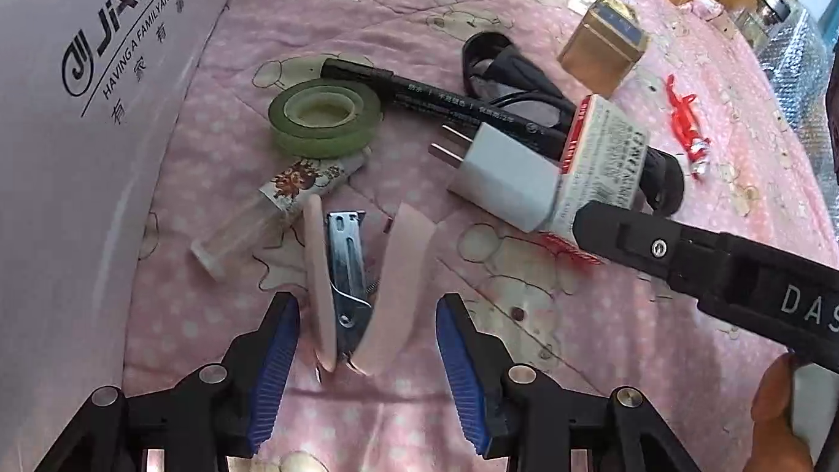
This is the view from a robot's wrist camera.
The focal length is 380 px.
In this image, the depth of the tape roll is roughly 0.159 metres.
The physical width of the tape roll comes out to 0.046 metres.
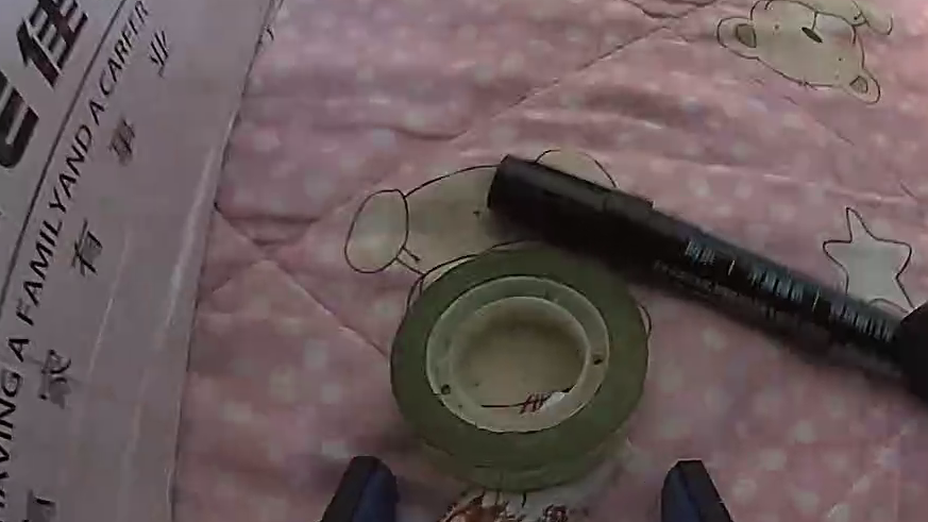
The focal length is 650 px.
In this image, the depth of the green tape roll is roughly 0.131 metres.
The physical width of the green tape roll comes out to 0.047 metres.
